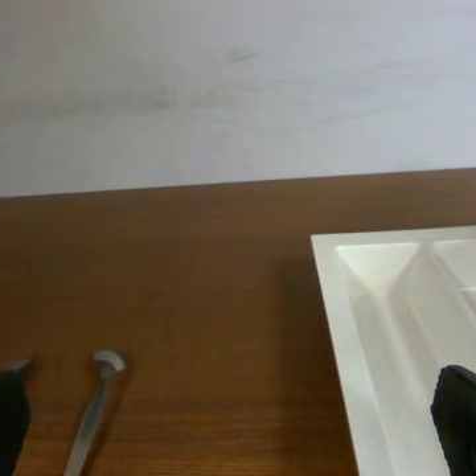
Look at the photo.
### Should the jaws be shifted right to match up with the metal spoon near (110,364)? Return a boolean.
false

### Distance the end effector must still advance to come level with the metal spoon near (110,364)?
about 18.5 cm

